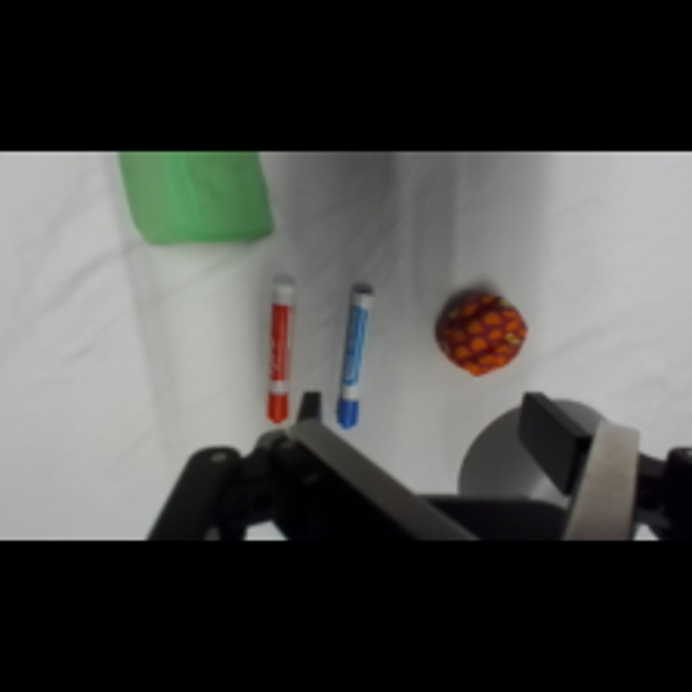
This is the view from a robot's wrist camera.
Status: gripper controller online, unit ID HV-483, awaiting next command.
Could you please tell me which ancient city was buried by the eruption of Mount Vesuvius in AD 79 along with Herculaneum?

Pompeii was buried by that eruption along with Herculaneum.

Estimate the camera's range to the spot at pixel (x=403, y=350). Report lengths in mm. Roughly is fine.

334

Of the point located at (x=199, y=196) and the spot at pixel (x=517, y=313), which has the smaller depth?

point located at (x=199, y=196)

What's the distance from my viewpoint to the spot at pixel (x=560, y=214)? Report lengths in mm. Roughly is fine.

314

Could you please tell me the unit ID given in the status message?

HV-483

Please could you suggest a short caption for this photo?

Gripper above markers on white cloth

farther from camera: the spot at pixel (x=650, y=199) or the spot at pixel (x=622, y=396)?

spot at pixel (x=622, y=396)

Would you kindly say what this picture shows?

It shows a gripper above a white cloth holding two markers, a bumpy orange and dark red ball-like object, a green object and a round grey object.

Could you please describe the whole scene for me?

A robot gripper with dark jaws reaches over a surface covered in white cloth. On the cloth are a red marker, a blue marker and a round, bumpy object in orange and dark red. A green object is partly visible at the top left, and a round grey object sits partly behind the gripper at the lower right.

